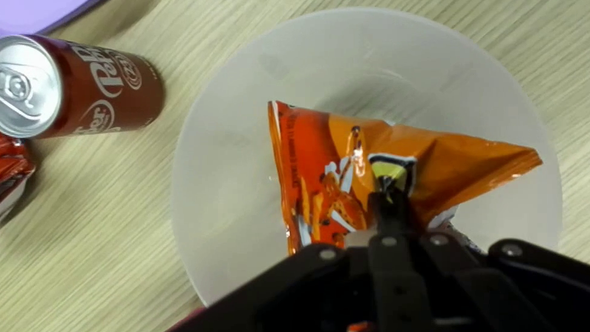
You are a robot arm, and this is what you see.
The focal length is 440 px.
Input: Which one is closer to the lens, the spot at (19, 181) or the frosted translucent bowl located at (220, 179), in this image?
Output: the frosted translucent bowl located at (220, 179)
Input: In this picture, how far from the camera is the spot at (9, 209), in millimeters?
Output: 344 mm
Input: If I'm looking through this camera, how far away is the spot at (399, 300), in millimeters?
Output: 89 mm
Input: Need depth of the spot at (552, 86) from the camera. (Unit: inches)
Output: 10.8 in
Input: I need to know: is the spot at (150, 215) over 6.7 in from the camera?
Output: yep
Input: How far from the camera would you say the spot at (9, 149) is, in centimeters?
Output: 34.4 cm
